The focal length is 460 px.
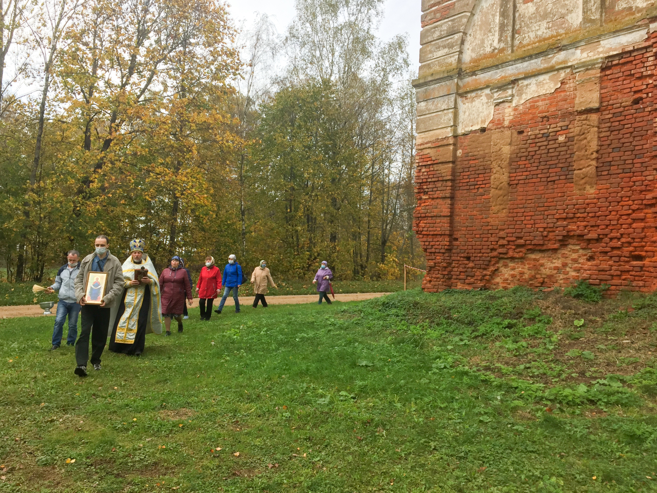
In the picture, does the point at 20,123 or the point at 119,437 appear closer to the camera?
the point at 119,437

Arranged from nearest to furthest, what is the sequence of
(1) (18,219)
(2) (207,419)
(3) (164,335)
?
(2) (207,419) < (3) (164,335) < (1) (18,219)

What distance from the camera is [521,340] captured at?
293 inches

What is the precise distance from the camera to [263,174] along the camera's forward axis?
28156mm

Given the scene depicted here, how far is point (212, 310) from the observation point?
13.7 meters

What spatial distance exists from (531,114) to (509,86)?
2.90 feet

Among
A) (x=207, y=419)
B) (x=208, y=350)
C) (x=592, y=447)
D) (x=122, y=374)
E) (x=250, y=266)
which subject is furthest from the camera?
(x=250, y=266)

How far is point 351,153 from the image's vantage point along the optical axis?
2859cm

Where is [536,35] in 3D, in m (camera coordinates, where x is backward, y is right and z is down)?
(-9.59, 4.38, -4.45)

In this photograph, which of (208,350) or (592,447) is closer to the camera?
(592,447)

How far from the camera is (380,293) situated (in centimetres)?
2236

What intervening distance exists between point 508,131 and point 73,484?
961 centimetres

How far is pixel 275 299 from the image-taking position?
18.6 meters

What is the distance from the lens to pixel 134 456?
13.4 ft

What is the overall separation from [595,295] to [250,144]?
19.1 meters

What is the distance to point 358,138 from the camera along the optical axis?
30.6m

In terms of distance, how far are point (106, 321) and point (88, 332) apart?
0.37 metres

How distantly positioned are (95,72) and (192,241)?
27.9 ft

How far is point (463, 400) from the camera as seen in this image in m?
5.41

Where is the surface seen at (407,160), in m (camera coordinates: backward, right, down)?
(-33.78, 5.88, -6.37)

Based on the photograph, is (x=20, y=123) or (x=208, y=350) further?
(x=20, y=123)

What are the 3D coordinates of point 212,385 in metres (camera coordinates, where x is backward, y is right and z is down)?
(-6.25, -1.59, 1.90)

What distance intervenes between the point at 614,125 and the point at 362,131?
2286cm
